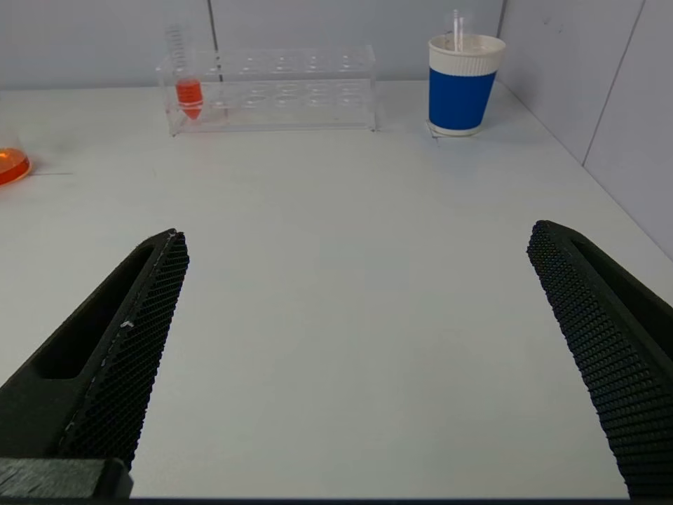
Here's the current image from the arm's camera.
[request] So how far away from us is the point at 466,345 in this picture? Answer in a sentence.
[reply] The point at 466,345 lies at roughly 278 mm from the camera.
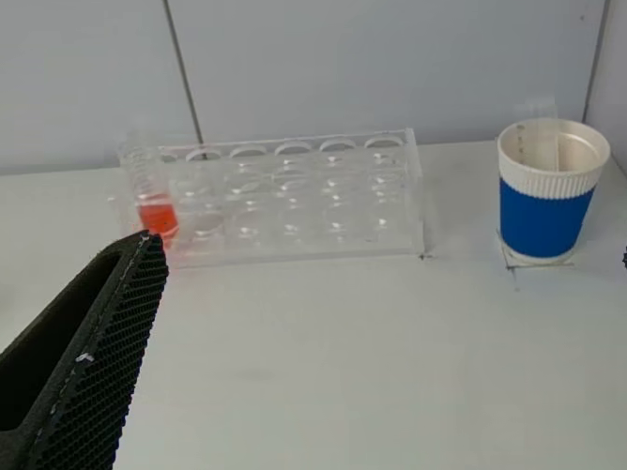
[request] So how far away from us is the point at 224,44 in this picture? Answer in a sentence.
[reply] The point at 224,44 lies at roughly 583 mm from the camera.
